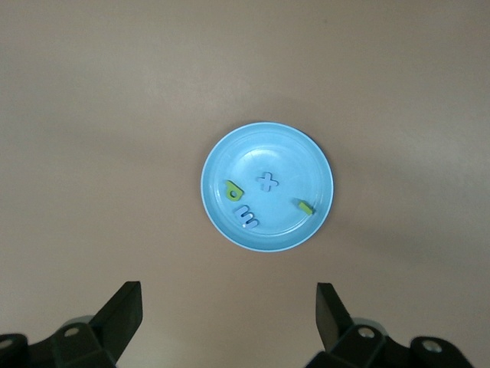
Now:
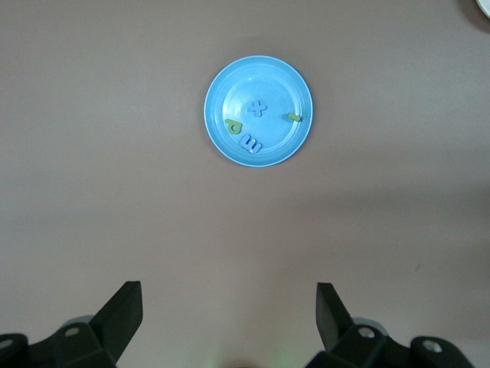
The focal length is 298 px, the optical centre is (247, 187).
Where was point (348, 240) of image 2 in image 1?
hidden
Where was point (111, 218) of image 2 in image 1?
[69, 240]
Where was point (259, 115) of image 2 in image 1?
[267, 190]
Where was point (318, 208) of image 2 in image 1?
[299, 310]
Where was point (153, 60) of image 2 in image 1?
[165, 86]
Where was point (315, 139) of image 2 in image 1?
[322, 236]
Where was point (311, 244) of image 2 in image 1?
[279, 344]
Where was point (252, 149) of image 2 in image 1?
[245, 224]
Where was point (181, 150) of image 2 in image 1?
[166, 196]
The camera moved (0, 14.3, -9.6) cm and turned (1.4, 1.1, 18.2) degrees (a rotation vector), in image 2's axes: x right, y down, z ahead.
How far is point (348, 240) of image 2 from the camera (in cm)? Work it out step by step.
In image 1: hidden, so can't triangulate
Estimated depth ~ 61.0 cm
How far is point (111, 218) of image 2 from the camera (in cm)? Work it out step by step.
In image 1: (69, 240)
Lens distortion: small
Without the rotation = (69, 240) rotated by (-1.4, -1.1, -18.2) degrees = (87, 303)
Parallax in y = 303 - 218 = 85 px
Pixels from centre = 303 - 187 = 116 px
Depth = (focal length * move down - pixels from centre * move ahead) / parallax = (298 * 14.3 - 116 * (-9.6)) / 85 = (4261.4 - (-1113.6)) / 85 = 5375 / 85 = 63.2 cm
